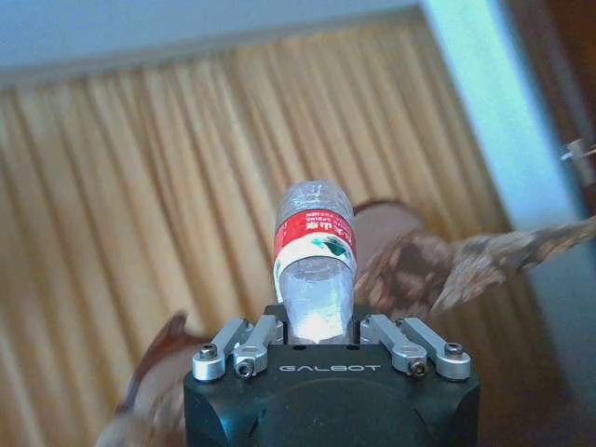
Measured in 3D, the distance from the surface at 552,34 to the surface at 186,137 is 165 cm.
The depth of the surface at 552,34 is 146 cm.
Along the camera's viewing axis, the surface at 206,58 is 190 cm out.
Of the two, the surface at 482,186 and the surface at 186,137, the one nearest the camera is the surface at 186,137.
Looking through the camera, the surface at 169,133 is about 181 cm away.
